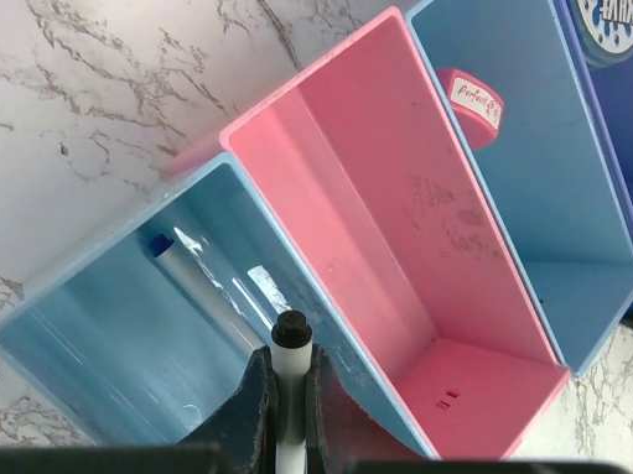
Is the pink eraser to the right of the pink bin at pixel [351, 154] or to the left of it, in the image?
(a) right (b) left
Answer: a
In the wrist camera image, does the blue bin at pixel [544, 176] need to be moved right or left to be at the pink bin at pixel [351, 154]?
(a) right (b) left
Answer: b
